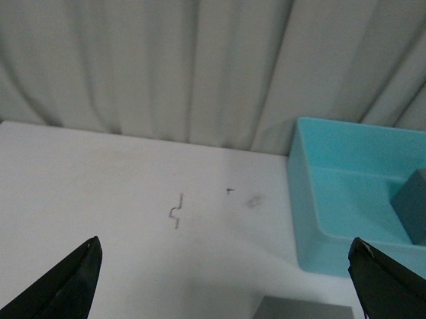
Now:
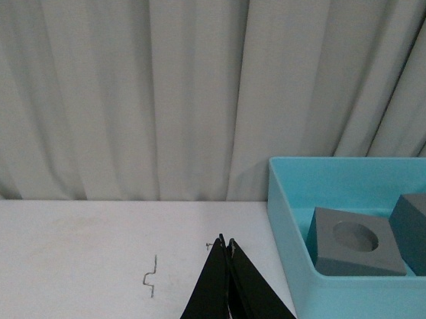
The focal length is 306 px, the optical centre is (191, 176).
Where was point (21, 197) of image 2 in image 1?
[63, 125]
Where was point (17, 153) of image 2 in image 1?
[63, 85]
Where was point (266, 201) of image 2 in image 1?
[287, 156]
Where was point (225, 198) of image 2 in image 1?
[249, 149]
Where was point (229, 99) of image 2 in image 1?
[269, 56]
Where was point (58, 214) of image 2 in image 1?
[96, 145]
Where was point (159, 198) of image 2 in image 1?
[188, 140]
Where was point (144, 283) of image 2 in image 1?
[170, 216]
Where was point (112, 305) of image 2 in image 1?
[142, 230]
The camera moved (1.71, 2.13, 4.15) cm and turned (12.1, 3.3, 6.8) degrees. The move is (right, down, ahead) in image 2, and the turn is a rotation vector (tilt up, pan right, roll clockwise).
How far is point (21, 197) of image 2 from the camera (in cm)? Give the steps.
Match in image 1: (63, 125)
Lens distortion: small
Without the rotation = (63, 125) rotated by (-12.1, -3.3, -6.8) degrees = (41, 206)
Shift in x = 41 − 21 = 20 px
Pixels from centre = 41 − 191 = -150 px
Depth = (focal length × move right − pixels from centre × move ahead) / shift = (306 × 1.71 − (-150) × 4.15) / 20 = (523.26 − (-622.5)) / 20 = 1145.76 / 20 = 57.3 cm
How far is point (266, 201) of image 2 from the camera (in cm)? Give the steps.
Match in image 1: (287, 156)
Lens distortion: small
Without the rotation = (287, 156) rotated by (-12.1, -3.3, -6.8) degrees = (269, 210)
Shift in y = 210 − 201 = 9 px, too small to triangulate
Depth ≈ 55.2 cm
